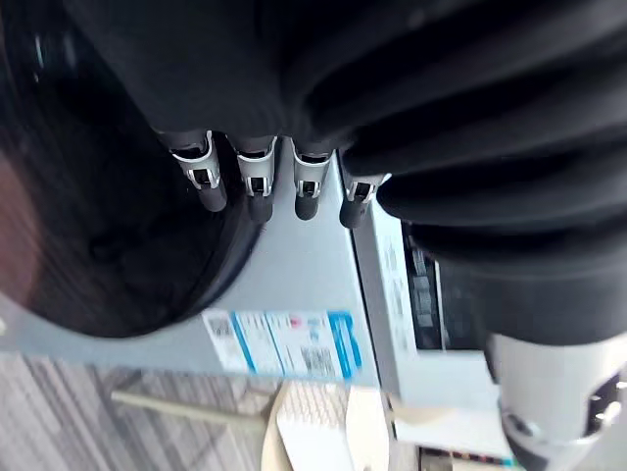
Find the distance between the point at x=556, y=457 and the point at x=265, y=117. [inches]
4.9 inches

Find the distance between the point at x=604, y=426 and the point at x=62, y=106. [inches]
10.3 inches

Find the distance between the point at x=134, y=87 and the point at x=503, y=347. [inches]
4.0 inches

